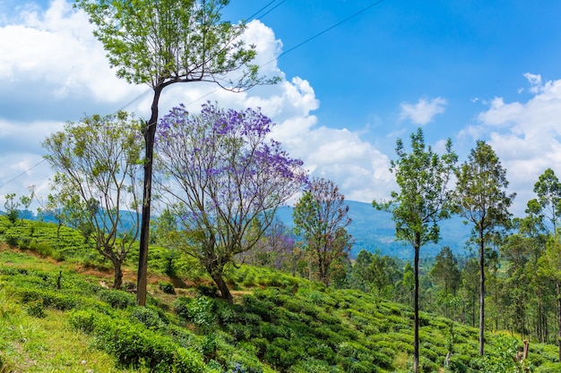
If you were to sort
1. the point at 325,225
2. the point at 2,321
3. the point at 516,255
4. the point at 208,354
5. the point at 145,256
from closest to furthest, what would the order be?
the point at 2,321 < the point at 208,354 < the point at 145,256 < the point at 325,225 < the point at 516,255

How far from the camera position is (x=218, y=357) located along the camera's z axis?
432 inches

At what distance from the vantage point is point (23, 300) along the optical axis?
34.1 feet

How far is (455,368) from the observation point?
18.7 metres

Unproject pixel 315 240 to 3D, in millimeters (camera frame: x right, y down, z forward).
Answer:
(3573, 5427, 35781)

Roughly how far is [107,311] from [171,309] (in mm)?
5089

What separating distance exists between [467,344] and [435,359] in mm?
6943

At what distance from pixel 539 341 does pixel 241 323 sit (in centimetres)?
5228

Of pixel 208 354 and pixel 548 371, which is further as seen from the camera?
pixel 548 371

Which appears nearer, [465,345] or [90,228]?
[90,228]

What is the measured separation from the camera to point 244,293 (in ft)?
70.4

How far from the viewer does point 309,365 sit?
45.3ft

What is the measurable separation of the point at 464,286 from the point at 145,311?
208 ft

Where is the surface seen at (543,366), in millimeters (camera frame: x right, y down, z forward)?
(17330, 11868, 23359)

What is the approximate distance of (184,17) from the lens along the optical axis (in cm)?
1301

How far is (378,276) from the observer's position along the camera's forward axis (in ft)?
190

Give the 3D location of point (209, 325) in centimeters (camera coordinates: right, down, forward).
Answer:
(-249, 485, 1239)

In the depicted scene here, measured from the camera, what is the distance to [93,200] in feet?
60.1

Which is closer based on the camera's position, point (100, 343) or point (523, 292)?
point (100, 343)

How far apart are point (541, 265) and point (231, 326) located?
29.0m

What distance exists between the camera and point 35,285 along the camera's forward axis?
1274cm

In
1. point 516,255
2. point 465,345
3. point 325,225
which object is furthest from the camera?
point 516,255

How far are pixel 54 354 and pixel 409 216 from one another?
43.6ft
